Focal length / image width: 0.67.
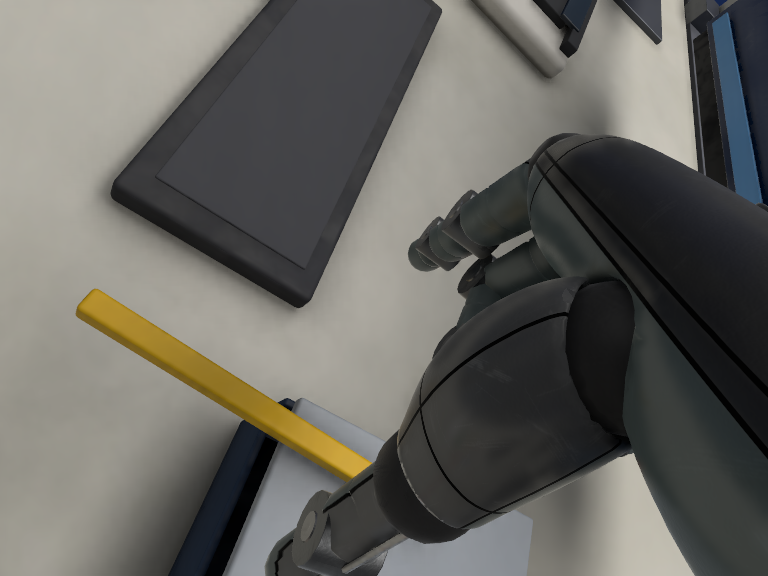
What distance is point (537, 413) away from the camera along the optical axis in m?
0.086

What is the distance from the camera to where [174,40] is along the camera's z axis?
1.385 ft

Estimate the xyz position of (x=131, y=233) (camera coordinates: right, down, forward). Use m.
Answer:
(-0.167, -0.036, 0.346)

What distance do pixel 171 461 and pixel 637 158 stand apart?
299 millimetres

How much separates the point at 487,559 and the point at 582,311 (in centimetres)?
25.0

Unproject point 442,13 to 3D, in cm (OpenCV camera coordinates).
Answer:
(7.4, -34.5, 65.9)

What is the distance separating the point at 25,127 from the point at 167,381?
18.7cm

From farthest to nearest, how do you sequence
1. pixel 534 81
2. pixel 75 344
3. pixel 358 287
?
pixel 534 81, pixel 358 287, pixel 75 344

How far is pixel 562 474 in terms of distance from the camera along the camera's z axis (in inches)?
3.61

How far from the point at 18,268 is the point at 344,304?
0.215 metres

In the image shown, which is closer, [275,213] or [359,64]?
[275,213]

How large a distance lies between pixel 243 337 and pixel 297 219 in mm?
97

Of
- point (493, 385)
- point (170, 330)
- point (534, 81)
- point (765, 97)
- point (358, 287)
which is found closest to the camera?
point (493, 385)

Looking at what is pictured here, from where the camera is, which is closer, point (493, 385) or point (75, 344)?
point (493, 385)

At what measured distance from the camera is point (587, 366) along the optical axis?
0.083m

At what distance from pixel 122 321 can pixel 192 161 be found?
178 mm

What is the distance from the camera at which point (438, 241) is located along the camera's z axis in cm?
20.7

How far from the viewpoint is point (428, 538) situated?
0.114m

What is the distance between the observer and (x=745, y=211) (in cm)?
8.3

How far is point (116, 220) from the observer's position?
344 mm

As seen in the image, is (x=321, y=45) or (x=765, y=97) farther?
(x=765, y=97)

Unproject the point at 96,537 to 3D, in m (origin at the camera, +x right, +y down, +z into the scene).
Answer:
(-0.152, 0.132, 0.277)

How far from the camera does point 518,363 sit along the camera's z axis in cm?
8.8
